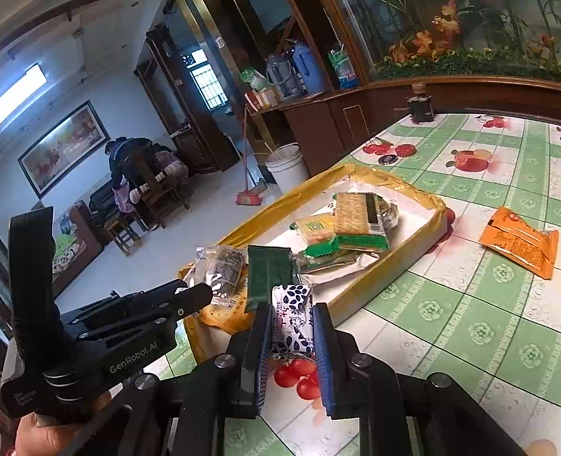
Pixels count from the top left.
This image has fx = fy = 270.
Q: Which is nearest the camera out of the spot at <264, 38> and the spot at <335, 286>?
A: The spot at <335, 286>.
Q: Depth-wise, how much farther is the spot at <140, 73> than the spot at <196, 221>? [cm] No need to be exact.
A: 104cm.
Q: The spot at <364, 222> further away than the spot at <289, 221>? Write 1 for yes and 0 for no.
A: 0
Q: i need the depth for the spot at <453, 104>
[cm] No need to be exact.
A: 95cm.
